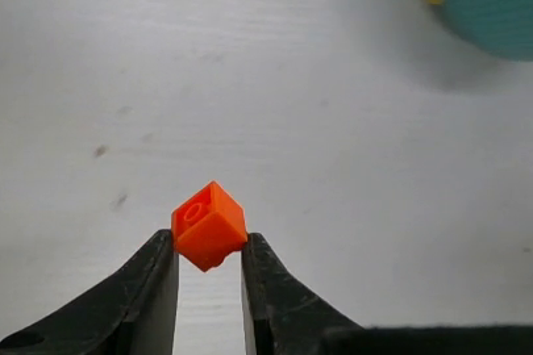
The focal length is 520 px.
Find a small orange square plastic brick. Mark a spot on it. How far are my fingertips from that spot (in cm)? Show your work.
Where the fingertips would meet: at (207, 242), depth ≈ 14.9 cm
Small orange square plastic brick: at (208, 225), depth ≈ 13.2 cm
Ahead = object depth − fingertip depth = 13.2 − 14.9 = -1.7 cm
Right of the fingertips ≈ 0.1 cm
Down from the fingertips ≈ -0.6 cm
Distance = √(ahead² + right² + down²) = √((-1.7)² + 0.1² + (-0.6)²) = 1.8 cm
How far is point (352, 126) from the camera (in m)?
0.307
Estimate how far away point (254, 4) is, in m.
0.271
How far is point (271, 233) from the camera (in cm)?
29.7
